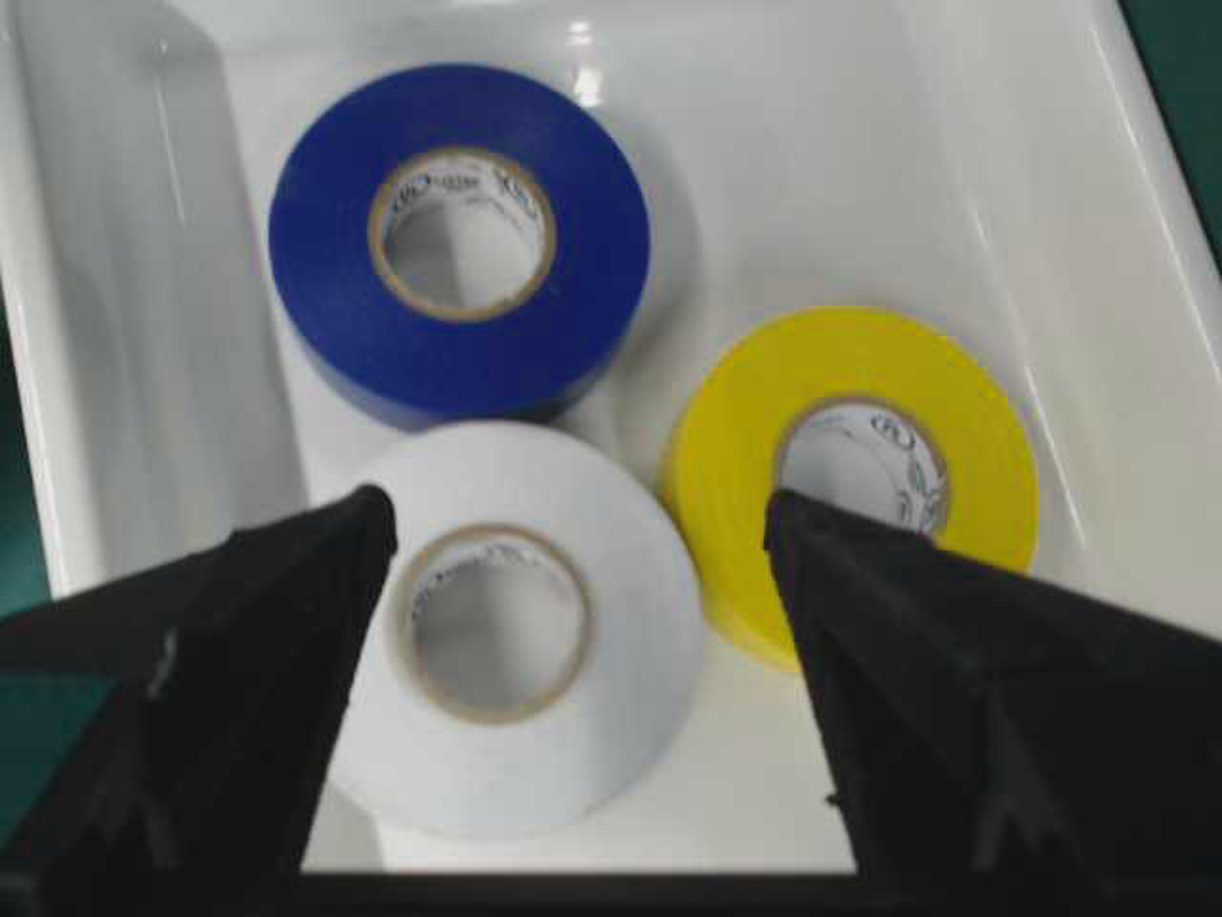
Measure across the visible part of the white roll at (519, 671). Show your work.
Actual size ≈ 7.4 cm
Opposite edges: (503, 840), (544, 429)
Size in the image = √((544 − 503)² + (840 − 429)²) = 413 px
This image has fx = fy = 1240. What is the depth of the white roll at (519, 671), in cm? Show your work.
Distance from the camera = focal length × actual size / size in the image = 1240 × 7.4 / 413 = 22.2 cm
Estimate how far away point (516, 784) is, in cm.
21.7
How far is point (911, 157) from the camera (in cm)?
28.3
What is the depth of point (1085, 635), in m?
0.097
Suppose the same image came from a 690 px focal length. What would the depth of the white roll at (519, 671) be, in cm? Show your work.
Distance from the camera = focal length × actual size / size in the image = 690 × 7.4 / 413 = 12.4 cm
